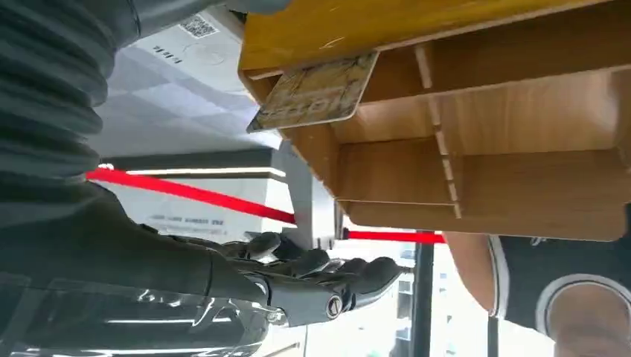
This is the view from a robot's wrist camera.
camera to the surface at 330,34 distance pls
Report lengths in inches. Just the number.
6.0
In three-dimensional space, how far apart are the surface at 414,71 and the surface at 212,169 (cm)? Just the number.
355.4
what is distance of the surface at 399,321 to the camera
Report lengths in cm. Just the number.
333.5
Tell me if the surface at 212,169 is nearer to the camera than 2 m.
nope
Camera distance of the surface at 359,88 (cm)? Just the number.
12.9
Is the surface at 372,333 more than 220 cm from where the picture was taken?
yep
